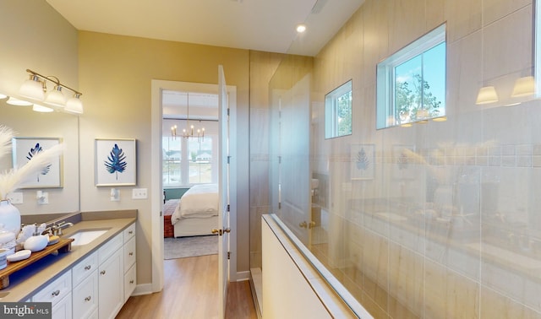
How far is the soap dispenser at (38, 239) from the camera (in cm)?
135.6
